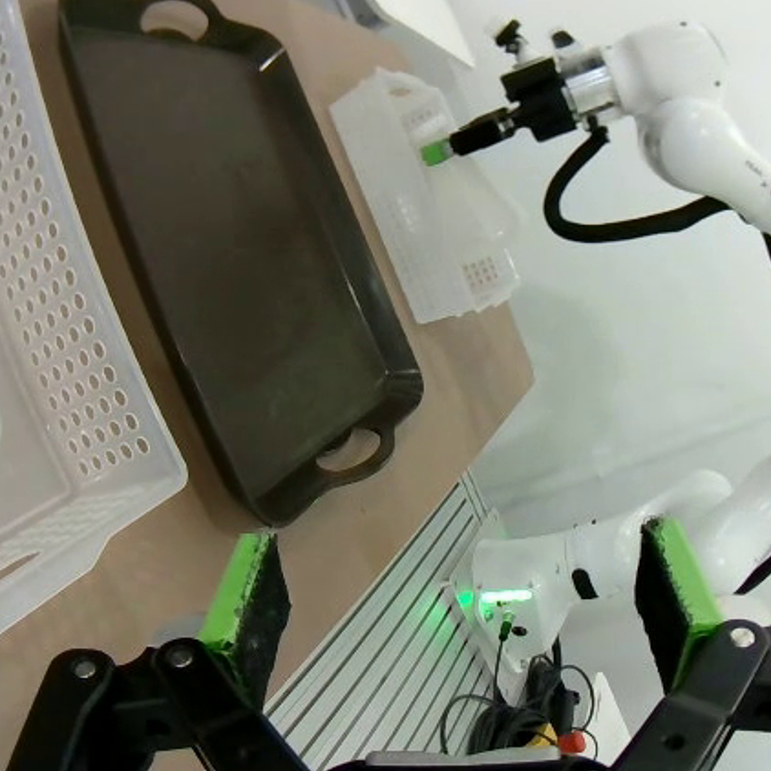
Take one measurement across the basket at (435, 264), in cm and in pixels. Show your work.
Actual size ≈ 31.6 cm
Opposite edges: (387, 72), (483, 307)
Apparent size = √((483 - 387)² + (307 - 72)²) = 254 px
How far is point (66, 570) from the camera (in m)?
0.206
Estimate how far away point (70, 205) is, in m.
0.261
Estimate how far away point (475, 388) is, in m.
0.831
